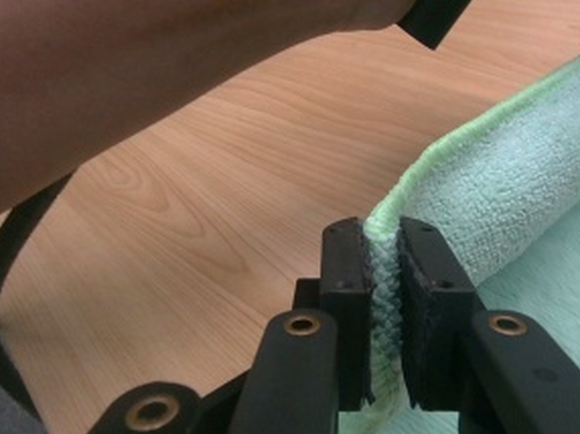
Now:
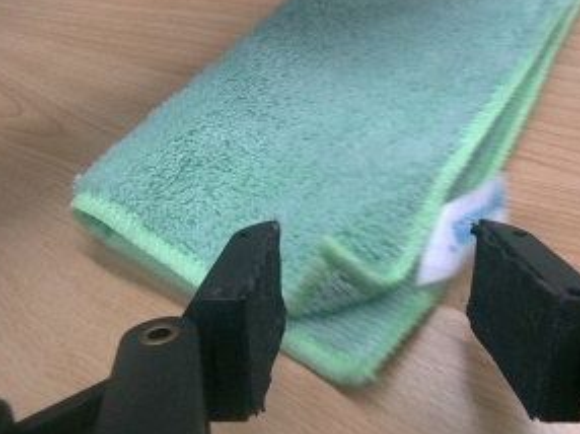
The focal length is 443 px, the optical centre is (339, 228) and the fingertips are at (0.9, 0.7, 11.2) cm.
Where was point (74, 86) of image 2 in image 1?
[254, 214]
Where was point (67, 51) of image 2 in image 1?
[247, 170]
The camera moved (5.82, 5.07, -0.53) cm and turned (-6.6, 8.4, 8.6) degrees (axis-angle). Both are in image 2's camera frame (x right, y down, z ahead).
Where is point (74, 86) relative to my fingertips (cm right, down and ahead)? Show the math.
Same point in image 1: (254, 214)
Lens distortion: small
With the camera's turn undone = (254, 214) rotated by (6.6, -8.4, -8.6) degrees = (178, 180)
Shift in x = 178 - 74 = 104 px
Pixels from centre = 178 - 339 = -161 px
Depth = (focal length * move right - pixels from centre * move ahead) / shift = (443 * 5.82 - (-161) * (-0.53)) / 104 = (2578.26 - 85.33) / 104 = 2492.93 / 104 = 24.0 cm
Right of the camera ≈ -14.6 cm
Down from the camera ≈ -7.8 cm
Offset = (right, down, depth) - fingertips = (-14.6, -7.8, 24.0) - (0.9, 0.7, 11.2) = (-15.5, -8.5, 12.8) cm
Between the fingers? no
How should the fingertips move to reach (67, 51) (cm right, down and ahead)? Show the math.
Same point in image 1: (247, 170)
Lens distortion: small
With the camera's turn undone = (247, 170) rotated by (6.6, -8.4, -8.6) degrees = (162, 134)
Shift in x = 162 - 67 = 95 px
Pixels from centre = 162 - 339 = -177 px
Depth = (focal length * move right - pixels from centre * move ahead) / shift = (443 * 5.82 - (-177) * (-0.53)) / 95 = (2578.26 - 93.81) / 95 = 2484.45 / 95 = 26.2 cm
Right of the camera ≈ -16.3 cm
Down from the camera ≈ -10.6 cm
Offset = (right, down, depth) - fingertips = (-16.3, -10.6, 26.2) - (0.9, 0.7, 11.2) = (-17.2, -11.3, 15.0) cm
Between the fingers? no
